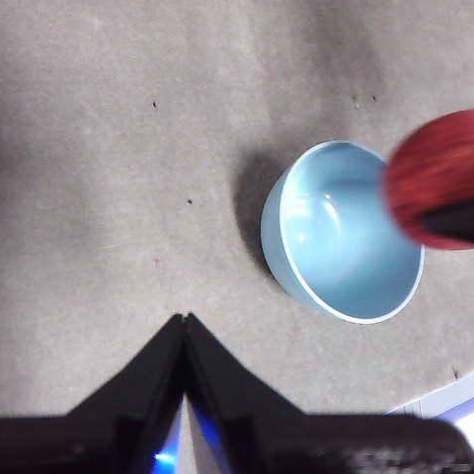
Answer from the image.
Q1. in gripper frame, up/down to the apple at column 442, row 177? Roughly is fine.
A1. up 2 cm

Q2. Where is the apple at column 442, row 177 left-right relative to the gripper fingers, and how far? Roughly is fine.
A2. right 12 cm

Q3. How far does the hand need to go straight ahead to be even with the apple at column 442, row 177? Roughly is fine.
A3. 10 cm

